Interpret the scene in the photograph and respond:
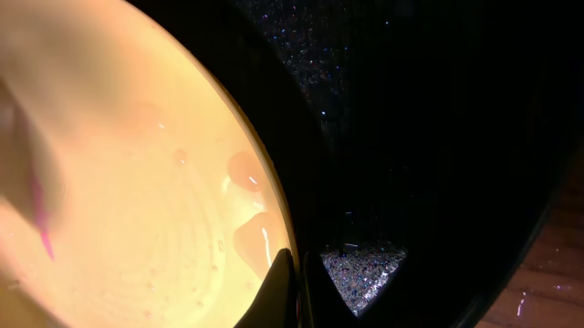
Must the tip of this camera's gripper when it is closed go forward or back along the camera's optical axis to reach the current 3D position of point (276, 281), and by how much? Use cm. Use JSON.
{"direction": "back", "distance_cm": 2.4}

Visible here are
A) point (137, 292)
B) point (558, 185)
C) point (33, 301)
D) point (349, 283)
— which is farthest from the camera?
point (33, 301)

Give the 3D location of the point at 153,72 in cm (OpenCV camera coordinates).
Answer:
(-4.6, -3.1, 9.9)

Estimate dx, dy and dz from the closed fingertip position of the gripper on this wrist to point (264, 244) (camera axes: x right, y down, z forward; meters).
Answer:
(-0.009, -0.006, 0.009)

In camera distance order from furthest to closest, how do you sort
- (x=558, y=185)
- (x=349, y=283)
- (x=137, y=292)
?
1. (x=137, y=292)
2. (x=349, y=283)
3. (x=558, y=185)

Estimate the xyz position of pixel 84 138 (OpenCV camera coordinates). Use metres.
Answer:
(-0.082, -0.010, 0.117)

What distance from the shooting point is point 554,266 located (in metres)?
0.08

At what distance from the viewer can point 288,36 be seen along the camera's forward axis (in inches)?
3.40

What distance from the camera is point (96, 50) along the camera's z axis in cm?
10.3

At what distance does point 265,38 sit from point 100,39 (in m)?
0.06

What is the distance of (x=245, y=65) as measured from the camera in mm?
89

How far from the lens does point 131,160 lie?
0.368 ft

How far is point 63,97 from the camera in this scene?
116 mm

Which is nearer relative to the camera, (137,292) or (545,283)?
(545,283)

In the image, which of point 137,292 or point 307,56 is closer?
point 307,56

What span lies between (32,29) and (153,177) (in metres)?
0.07

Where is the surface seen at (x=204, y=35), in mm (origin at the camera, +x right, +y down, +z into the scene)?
(-26, -40, 92)

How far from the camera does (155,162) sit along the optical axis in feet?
0.36

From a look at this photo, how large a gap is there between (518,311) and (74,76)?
0.17 meters

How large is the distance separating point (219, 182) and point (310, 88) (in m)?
0.04

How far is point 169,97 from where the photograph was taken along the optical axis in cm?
10.0

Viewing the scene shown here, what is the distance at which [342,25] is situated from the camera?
0.08 metres

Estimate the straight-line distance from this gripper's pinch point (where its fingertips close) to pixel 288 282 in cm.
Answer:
2.5

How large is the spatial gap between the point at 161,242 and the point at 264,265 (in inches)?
1.72

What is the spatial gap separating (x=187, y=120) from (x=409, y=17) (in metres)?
0.07

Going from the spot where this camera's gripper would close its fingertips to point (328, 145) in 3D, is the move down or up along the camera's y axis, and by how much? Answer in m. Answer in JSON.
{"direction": "up", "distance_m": 0.040}

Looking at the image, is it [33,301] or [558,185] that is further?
[33,301]
